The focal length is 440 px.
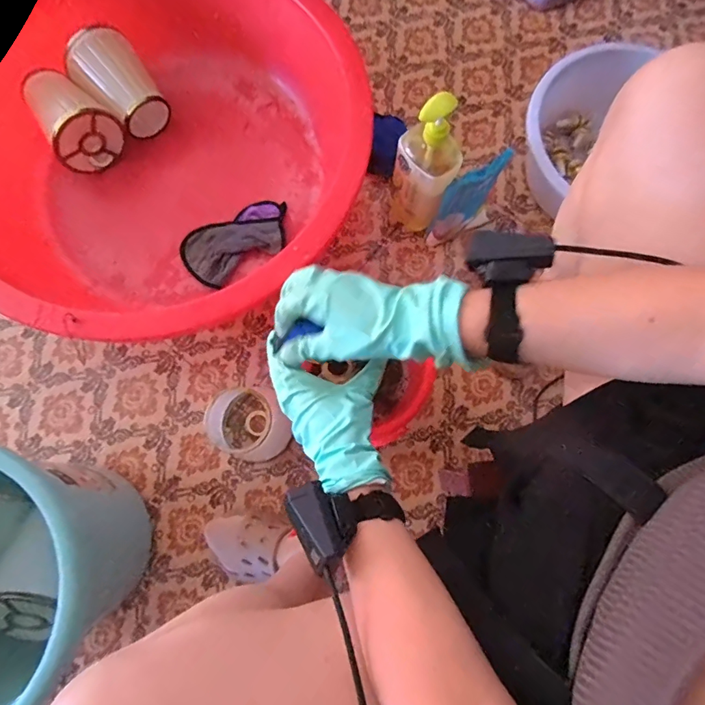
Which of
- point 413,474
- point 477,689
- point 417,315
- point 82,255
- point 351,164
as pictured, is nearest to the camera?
point 477,689

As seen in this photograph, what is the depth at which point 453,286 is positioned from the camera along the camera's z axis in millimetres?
368

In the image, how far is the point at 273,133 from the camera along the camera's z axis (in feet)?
2.995

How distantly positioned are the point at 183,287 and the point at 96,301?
149mm

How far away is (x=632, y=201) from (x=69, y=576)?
27.19 inches

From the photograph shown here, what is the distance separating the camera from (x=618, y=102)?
39.1cm

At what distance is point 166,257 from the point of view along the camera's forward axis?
0.830m

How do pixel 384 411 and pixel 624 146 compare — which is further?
pixel 384 411

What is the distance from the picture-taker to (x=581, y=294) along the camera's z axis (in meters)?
0.325

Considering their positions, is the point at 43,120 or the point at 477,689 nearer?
the point at 477,689

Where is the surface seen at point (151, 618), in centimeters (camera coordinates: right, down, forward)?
(-32.0, 42.3, 69.9)

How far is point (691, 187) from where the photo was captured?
0.379 m

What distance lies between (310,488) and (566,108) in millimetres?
903

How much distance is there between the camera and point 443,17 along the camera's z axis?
38.10 inches

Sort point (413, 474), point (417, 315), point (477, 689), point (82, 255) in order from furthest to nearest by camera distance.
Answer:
point (82, 255) → point (413, 474) → point (417, 315) → point (477, 689)

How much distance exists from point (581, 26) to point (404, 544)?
3.899 feet

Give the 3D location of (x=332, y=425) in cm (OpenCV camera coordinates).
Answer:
(-1.9, 7.1, 42.9)

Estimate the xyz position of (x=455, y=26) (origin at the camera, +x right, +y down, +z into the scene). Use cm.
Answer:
(22.5, -71.1, 95.9)

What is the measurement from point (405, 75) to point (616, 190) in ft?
2.270

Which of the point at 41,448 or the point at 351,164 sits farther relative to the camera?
the point at 41,448

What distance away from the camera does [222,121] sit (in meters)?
0.922

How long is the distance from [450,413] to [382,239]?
0.349 m

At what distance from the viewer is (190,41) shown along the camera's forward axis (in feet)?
2.925
